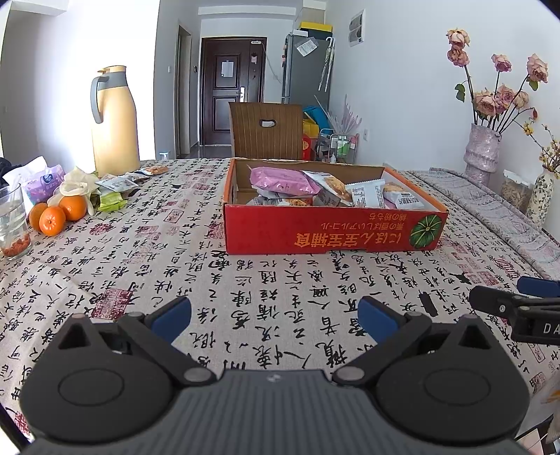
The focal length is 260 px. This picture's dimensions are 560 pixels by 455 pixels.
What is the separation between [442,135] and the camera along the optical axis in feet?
3.351

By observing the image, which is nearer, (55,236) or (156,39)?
(55,236)

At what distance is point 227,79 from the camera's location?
4.126 m

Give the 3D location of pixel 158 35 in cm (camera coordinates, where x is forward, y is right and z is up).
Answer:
(200.1, -125.7, 213.5)

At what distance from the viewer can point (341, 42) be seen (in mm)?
2271

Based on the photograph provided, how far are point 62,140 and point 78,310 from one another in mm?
3405

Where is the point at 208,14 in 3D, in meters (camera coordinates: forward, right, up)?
(3.233, -1.159, 3.823)

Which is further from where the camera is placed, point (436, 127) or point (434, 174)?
point (436, 127)

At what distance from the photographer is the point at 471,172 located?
0.703m

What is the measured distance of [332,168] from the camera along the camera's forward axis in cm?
51.4

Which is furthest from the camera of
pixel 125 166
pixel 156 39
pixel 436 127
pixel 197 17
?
pixel 197 17

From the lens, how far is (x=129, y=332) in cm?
7.4

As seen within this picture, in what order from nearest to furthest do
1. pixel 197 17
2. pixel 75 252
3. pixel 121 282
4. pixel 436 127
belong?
1. pixel 121 282
2. pixel 75 252
3. pixel 436 127
4. pixel 197 17

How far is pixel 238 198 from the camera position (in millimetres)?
489

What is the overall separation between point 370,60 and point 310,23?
152.8cm

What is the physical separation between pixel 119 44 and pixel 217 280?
10.131 feet

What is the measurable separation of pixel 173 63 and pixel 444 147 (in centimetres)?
327.9

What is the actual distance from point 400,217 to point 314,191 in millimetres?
124

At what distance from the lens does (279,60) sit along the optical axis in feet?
13.065

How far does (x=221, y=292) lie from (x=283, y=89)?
10.583ft

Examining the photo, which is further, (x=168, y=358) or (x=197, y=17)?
(x=197, y=17)

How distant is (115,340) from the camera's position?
7.7 cm

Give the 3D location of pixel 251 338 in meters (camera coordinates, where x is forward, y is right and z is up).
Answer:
(0.219, -0.021, -0.093)
